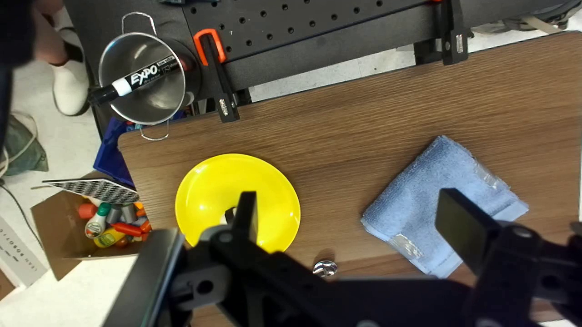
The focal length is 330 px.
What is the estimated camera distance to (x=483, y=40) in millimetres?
1111

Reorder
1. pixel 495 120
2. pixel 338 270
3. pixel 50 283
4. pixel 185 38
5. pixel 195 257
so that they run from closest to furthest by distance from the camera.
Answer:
pixel 195 257, pixel 185 38, pixel 495 120, pixel 338 270, pixel 50 283

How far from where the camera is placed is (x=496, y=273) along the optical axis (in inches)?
3.47

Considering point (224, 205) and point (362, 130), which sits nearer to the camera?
point (362, 130)

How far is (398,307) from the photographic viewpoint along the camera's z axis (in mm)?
84

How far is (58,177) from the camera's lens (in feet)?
4.814

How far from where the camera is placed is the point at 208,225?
527mm

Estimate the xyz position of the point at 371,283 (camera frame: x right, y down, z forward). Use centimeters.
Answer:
(2.2, 3.4, 9.5)

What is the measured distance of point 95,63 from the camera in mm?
441

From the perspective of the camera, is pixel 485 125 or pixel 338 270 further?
pixel 338 270

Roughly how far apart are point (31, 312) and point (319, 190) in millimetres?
1899

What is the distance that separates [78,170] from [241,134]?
129.0cm

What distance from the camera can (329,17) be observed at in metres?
0.399

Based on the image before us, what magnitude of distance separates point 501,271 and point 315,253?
1.540 ft

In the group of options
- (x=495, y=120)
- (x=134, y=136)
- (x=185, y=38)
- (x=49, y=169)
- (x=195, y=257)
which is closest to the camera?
(x=195, y=257)

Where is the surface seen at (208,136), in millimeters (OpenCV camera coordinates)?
(-121, -41, 485)

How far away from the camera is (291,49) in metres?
0.413

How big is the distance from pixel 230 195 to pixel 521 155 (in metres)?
0.422

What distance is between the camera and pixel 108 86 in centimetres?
36.6

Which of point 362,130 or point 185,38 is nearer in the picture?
point 185,38

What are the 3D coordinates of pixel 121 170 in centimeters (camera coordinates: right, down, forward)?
(-51.3, 1.8, 100.1)

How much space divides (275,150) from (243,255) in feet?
1.275

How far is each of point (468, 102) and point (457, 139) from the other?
0.169ft
